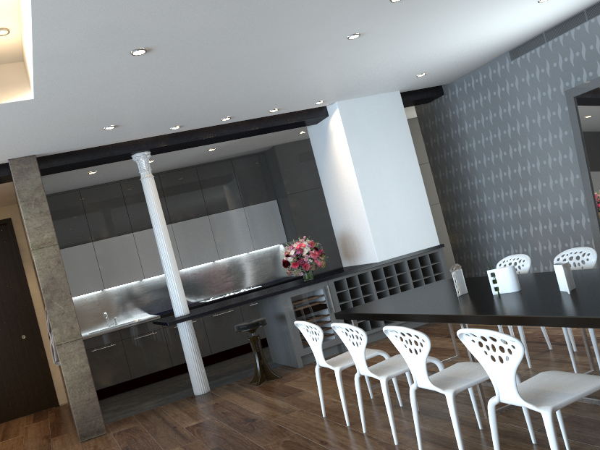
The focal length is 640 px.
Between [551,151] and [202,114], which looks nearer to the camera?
[202,114]

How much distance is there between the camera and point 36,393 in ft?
29.6

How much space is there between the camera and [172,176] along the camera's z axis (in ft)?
32.3

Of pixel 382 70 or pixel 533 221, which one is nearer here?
pixel 382 70

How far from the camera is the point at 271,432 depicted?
510 cm

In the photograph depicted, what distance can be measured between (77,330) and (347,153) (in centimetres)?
383

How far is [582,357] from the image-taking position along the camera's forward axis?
510 centimetres

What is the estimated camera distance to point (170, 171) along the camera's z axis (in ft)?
32.3

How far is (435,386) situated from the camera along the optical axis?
141 inches

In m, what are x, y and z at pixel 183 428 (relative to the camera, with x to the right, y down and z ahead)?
(-1.09, 1.91, 5.94)

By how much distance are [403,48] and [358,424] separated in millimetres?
3620

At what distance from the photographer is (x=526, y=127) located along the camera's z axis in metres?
7.80

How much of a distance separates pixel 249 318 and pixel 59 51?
20.1 feet

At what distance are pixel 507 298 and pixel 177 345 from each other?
5.96 m

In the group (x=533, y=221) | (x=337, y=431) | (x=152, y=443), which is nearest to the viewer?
(x=337, y=431)

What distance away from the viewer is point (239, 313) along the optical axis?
9.55 metres

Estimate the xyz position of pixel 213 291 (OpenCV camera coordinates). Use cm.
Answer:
(-140, 106, 1024)

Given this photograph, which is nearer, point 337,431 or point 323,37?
point 337,431

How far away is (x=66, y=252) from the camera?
9.12 metres

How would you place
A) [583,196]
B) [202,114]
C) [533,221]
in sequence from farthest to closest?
[533,221] → [583,196] → [202,114]

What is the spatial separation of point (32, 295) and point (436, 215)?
6.61 metres

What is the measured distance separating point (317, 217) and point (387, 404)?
6.22 metres

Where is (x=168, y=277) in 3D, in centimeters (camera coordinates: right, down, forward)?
(-152, 61, 739)
